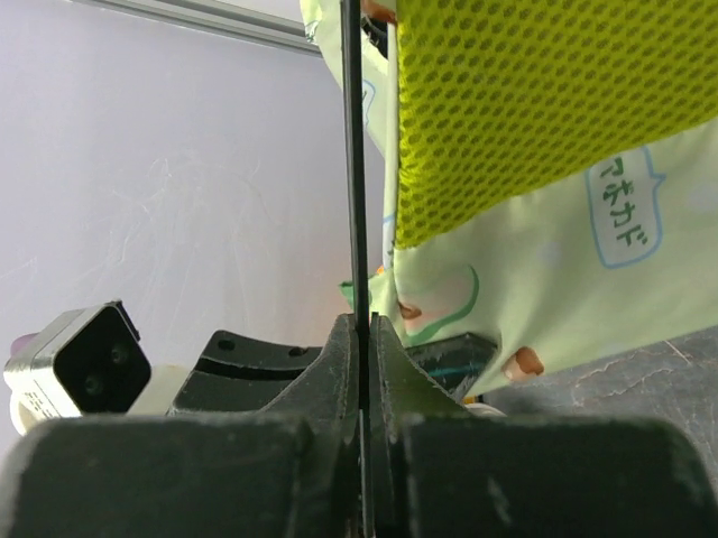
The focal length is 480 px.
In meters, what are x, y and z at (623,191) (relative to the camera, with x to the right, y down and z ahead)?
(0.083, -0.024, 0.148)

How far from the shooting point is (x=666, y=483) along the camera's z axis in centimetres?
3.1

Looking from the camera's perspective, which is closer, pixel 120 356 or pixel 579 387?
pixel 120 356

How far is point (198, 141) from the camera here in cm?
63.9

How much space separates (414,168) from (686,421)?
0.336 meters

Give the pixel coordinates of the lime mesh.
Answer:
(595, 101)

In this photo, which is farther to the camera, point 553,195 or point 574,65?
point 553,195

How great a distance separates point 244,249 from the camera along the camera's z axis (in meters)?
0.665

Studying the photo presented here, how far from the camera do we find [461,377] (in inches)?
7.02

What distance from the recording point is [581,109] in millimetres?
129

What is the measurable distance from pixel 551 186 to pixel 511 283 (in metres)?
0.036

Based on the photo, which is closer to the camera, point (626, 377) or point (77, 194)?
point (626, 377)

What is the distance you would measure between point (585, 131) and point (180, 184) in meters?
0.580

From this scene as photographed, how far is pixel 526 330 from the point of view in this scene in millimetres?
175

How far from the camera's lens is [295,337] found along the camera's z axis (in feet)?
2.284

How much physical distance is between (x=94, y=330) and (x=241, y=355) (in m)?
0.060

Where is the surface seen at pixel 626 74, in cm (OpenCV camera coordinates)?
(7.1, -5.2, 12.5)

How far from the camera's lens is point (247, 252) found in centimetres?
66.7

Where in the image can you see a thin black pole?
(353, 168)
